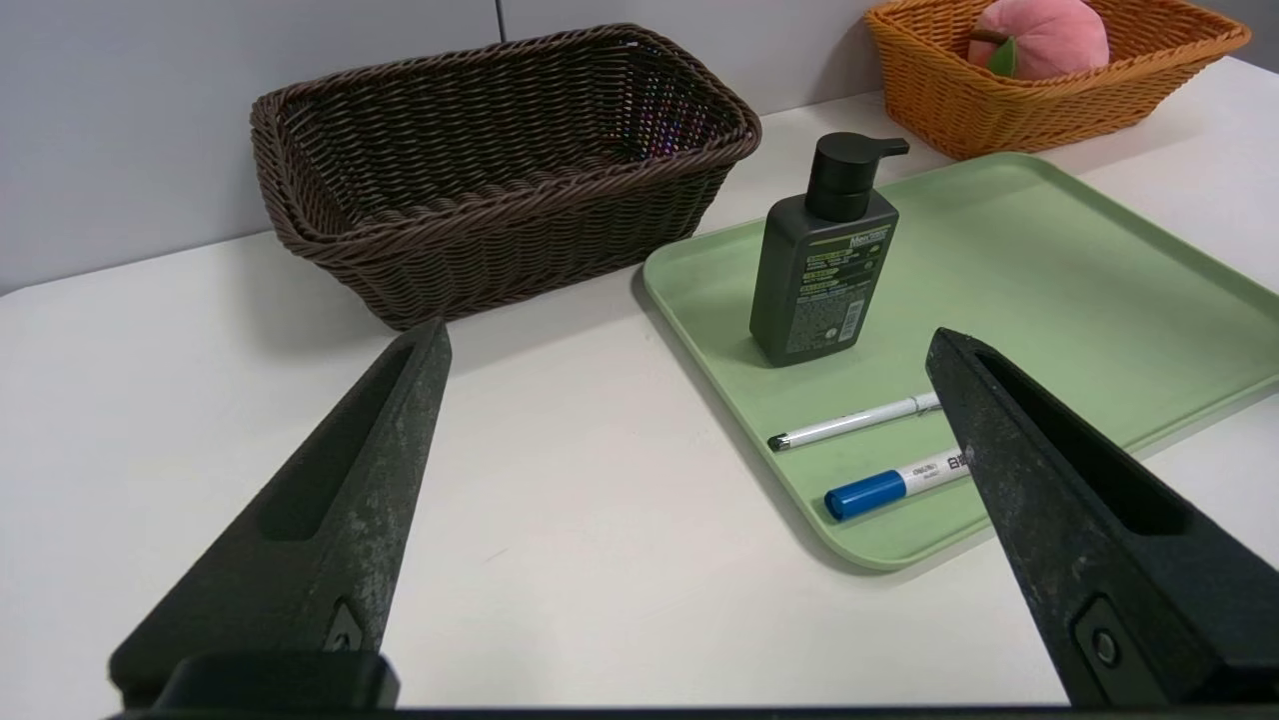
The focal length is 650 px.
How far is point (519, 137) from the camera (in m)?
0.514
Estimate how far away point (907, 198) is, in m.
0.520
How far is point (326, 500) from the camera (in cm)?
7.8
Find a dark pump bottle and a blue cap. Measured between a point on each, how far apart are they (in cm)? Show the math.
Dark pump bottle: at (827, 228), depth ≈ 32.6 cm
Blue cap: at (867, 493), depth ≈ 31.9 cm
Offset in the image plane ≈ 13.4 cm
Depth offset = 32.6 − 31.9 = 0.7 cm
Distance = √(offset in the image plane² + depth offset²) = √(13.4² + 0.7²) = 13.4 cm
